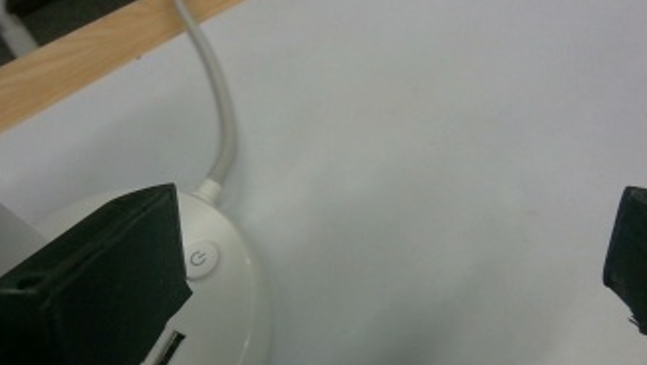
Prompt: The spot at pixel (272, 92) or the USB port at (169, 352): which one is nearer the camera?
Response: USB port at (169, 352)

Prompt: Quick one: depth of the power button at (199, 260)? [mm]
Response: 169

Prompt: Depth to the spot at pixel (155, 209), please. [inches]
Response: 3

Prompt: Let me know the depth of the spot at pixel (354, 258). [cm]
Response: 20

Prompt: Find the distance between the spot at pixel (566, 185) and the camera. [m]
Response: 0.20

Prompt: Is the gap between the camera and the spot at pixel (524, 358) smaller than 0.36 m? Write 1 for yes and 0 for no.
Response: 1

